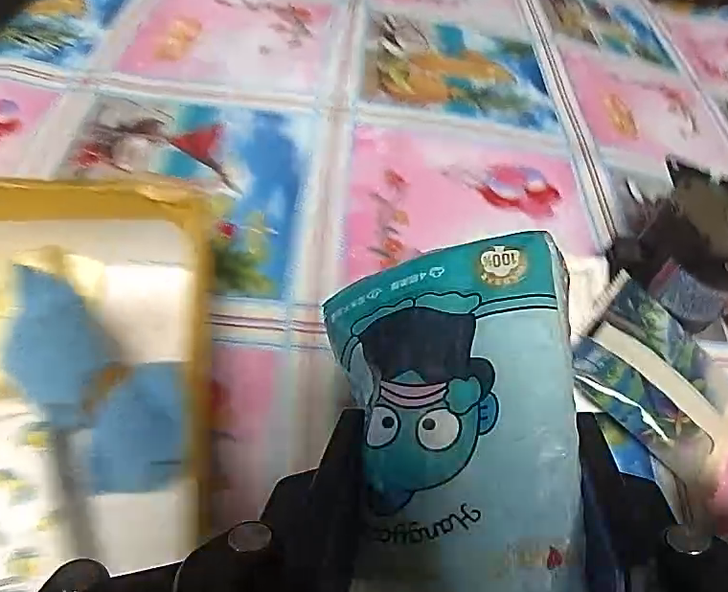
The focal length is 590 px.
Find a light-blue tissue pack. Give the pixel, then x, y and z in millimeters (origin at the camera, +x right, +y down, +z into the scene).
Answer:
(464,410), at (18, 21, 105)

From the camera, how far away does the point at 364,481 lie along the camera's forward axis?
0.346 ft

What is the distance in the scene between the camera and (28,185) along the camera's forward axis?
0.638ft

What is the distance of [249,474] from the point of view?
0.625 ft

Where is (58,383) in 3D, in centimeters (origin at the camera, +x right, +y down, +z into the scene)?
(-9.5, 2.6, 16.3)

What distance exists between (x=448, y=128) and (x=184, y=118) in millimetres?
146

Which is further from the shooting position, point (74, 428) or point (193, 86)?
point (193, 86)

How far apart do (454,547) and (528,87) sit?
1.118 ft

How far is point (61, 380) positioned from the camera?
164 millimetres

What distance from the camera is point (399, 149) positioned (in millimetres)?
302

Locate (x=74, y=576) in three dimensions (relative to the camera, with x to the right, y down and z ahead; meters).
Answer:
(-0.045, 0.041, 0.074)

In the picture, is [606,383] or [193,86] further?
[193,86]

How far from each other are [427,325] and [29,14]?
375 mm

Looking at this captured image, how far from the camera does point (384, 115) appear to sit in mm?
318

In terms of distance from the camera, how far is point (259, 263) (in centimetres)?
24.5

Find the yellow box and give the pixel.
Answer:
(186, 257)

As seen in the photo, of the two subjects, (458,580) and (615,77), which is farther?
(615,77)

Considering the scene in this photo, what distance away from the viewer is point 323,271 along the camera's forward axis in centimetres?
24.7

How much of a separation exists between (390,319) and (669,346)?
167 millimetres
